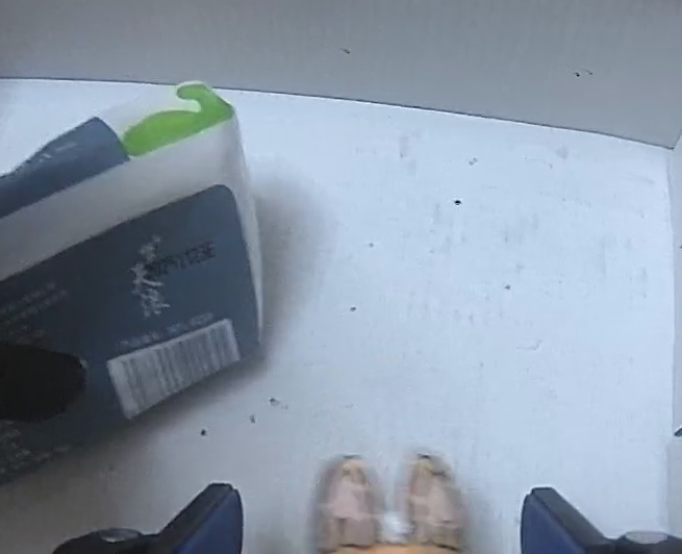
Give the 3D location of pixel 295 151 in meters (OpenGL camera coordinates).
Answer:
(-0.014, 0.039, -0.240)

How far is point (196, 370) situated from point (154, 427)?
0.022 m

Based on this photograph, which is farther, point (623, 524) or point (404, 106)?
point (404, 106)

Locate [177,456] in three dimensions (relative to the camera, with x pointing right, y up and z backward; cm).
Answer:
(-4.3, -4.6, -19.5)

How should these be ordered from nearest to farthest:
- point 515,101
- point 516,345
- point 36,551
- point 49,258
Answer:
point 49,258 → point 36,551 → point 516,345 → point 515,101

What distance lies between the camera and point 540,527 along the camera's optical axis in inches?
4.73

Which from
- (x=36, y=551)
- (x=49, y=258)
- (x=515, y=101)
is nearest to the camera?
(x=49, y=258)

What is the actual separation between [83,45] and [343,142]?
93 mm

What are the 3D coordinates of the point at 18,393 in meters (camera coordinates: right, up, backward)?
(-0.066, -0.023, -0.149)

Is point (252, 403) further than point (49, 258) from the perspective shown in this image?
Yes

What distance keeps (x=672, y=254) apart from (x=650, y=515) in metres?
0.081

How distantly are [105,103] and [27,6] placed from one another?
0.044 m

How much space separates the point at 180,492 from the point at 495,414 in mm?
84

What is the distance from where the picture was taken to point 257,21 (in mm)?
223

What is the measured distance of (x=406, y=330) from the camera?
211 millimetres

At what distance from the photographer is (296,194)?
23.3 centimetres

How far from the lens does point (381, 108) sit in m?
0.246

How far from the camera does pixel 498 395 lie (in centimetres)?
20.2

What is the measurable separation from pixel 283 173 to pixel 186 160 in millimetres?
68

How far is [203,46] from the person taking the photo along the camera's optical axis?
23.6 cm

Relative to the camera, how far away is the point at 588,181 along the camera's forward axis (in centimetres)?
23.3

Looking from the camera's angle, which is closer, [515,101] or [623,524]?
[623,524]

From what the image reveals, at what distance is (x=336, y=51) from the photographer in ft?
0.752
